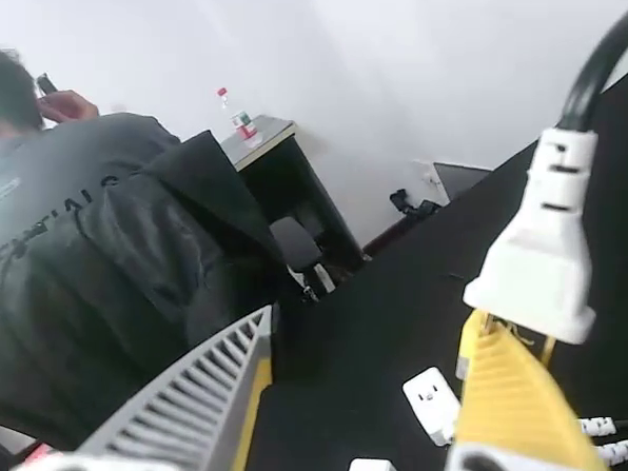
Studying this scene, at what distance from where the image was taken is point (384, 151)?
6.171 feet

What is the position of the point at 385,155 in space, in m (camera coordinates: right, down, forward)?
(0.282, -0.317, 1.893)

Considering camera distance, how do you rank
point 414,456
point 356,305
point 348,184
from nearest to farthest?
point 414,456
point 356,305
point 348,184

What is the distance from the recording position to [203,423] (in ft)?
0.277

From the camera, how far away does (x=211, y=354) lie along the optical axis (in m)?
0.104

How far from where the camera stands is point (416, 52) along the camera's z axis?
4.152 ft

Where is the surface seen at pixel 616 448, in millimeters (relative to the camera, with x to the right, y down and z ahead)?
(167, 118, 262)

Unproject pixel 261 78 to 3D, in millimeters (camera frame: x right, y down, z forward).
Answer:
(-188, -567, 1726)

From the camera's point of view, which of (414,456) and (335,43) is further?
(335,43)

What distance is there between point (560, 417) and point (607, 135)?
22.06 inches

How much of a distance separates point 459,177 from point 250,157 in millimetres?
653

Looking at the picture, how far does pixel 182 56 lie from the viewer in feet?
5.440

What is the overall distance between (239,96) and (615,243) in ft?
4.986

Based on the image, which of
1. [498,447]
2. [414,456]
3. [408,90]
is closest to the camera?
[498,447]

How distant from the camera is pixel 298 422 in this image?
0.448m

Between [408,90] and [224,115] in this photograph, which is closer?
[408,90]

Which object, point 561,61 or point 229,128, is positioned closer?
point 561,61

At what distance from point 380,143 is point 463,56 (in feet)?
2.567

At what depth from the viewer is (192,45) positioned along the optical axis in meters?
1.652

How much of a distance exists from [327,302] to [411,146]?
121.5 centimetres

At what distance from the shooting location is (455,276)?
48.7cm

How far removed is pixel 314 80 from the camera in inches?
69.08

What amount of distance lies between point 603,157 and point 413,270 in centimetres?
23.1
